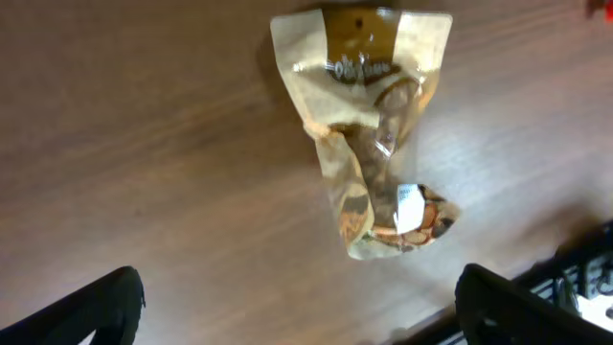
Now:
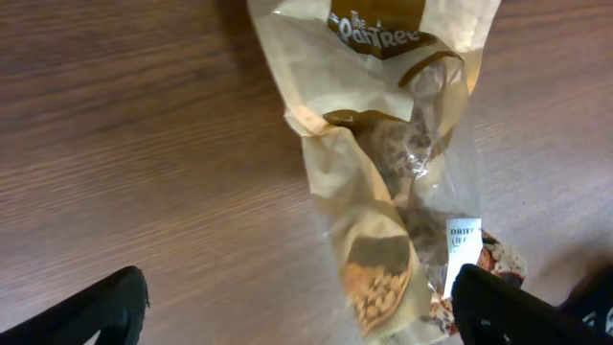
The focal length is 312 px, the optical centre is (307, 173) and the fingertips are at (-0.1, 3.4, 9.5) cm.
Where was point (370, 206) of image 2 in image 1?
[353, 180]
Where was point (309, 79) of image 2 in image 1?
[315, 107]
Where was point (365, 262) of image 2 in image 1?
[348, 210]
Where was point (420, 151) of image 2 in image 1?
[386, 146]
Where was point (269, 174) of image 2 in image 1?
[296, 165]
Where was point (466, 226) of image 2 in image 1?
[408, 188]
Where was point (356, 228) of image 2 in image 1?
[346, 193]
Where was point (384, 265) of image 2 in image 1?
[356, 210]
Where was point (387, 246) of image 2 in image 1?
[359, 200]
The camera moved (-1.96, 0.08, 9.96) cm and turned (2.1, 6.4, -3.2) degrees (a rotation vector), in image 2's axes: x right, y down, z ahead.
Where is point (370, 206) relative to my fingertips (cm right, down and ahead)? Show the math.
Same point in image 1: (353, 180)
Lens distortion: small
Without the rotation = (353, 180) rotated by (-2.1, -6.4, 3.2) degrees = (317, 193)
Parallax in x = 317 - 370 = -53 px
Pixels from centre = 317 - 307 = 10 px
Depth = (focal length × move right - pixels from centre × move ahead) / parallax = (312 × (-1.96) - 10 × 9.96) / (-53) = (-611.52 - 99.6) / (-53) = -711.12 / (-53) = 13.4 cm
Right of the camera = (x - centre x) × depth / focal length = (370 - 307) × 13.4 / 312 = 2.7 cm
Down from the camera = (y - centre y) × depth / focal length = (206 - 173) × 13.4 / 312 = 1.4 cm
From the fingertips = (right, down, depth) - fingertips = (2.7, 1.4, 13.4) - (-0.1, 3.4, 9.5) = (2.8, -2.0, 3.9) cm
Would closing now pinch that exact spot? no
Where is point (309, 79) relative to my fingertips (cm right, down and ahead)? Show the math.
Same point in image 1: (315, 107)
Lens distortion: small
Without the rotation = (315, 107) rotated by (-2.1, -6.4, 3.2) degrees = (284, 118)
Parallax in y = 118 - 79 = 39 px
Pixels from centre = 118 - 173 = -55 px
Depth = (focal length × move down - pixels from centre × move ahead) / parallax = (312 × 0.08 - (-55) × 9.96) / 39 = (24.96 - (-547.8)) / 39 = 572.76 / 39 = 14.7 cm
Right of the camera = (x - centre x) × depth / focal length = (309 - 307) × 14.7 / 312 = 0.1 cm
Down from the camera = (y - centre y) × depth / focal length = (79 - 173) × 14.7 / 312 = -4.4 cm
From the fingertips = (right, down, depth) - fingertips = (0.1, -4.4, 14.7) - (-0.1, 3.4, 9.5) = (0.2, -7.8, 5.2) cm
Would closing now pinch that exact spot? no
